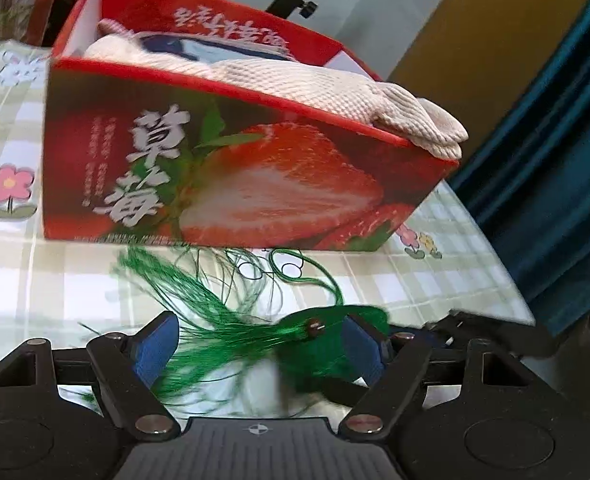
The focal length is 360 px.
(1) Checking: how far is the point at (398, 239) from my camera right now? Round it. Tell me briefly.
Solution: 0.41 m or so.
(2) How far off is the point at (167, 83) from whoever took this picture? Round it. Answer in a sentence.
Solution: The depth is 0.15 m.
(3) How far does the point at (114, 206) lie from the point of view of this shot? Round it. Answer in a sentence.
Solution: The camera is 0.19 m from the point at (114, 206).
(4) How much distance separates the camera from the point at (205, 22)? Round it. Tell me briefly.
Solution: Roughly 0.32 m from the viewpoint.
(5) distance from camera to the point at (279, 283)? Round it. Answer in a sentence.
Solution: I'd estimate 0.28 m.
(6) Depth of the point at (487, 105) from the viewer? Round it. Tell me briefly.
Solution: Maybe 0.74 m.
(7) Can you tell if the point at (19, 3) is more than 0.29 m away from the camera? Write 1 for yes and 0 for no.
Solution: 1
